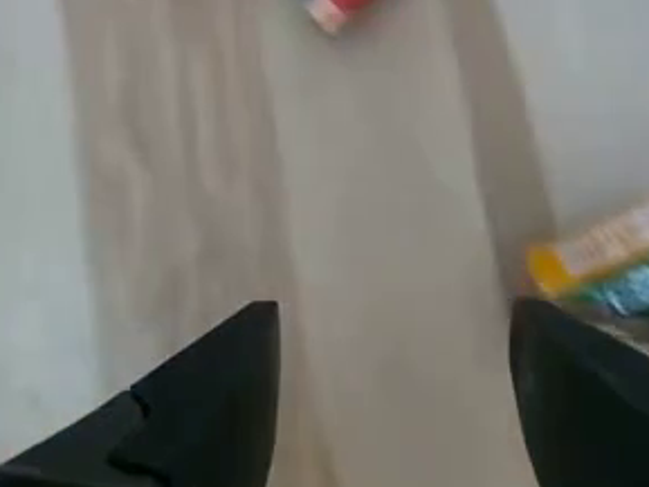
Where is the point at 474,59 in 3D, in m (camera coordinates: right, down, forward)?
(0.036, -0.044, 0.170)

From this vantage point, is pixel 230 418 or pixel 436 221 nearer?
pixel 230 418

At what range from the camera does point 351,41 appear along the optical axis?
17.2 cm

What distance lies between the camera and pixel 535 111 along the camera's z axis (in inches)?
6.64

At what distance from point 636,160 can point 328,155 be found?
2.81 inches

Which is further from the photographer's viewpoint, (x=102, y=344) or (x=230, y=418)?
(x=102, y=344)

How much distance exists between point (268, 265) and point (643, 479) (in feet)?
0.349

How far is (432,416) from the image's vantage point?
6.31 inches

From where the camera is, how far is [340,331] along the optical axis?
0.535ft

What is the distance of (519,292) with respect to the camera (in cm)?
16.3

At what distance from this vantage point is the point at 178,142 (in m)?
0.169

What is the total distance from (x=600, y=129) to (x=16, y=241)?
0.138 meters

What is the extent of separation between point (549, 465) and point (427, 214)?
0.268 ft

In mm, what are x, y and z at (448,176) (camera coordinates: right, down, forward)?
(29, -16, 167)

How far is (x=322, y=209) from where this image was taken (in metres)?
0.167

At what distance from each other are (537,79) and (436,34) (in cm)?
2.6

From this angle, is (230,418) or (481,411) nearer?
(230,418)

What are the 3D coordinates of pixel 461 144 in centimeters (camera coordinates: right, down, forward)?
(3.2, -2.3, 16.8)

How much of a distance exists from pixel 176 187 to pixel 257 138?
0.022 meters

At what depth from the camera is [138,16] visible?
0.174 metres

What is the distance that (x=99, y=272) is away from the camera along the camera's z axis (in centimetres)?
16.6
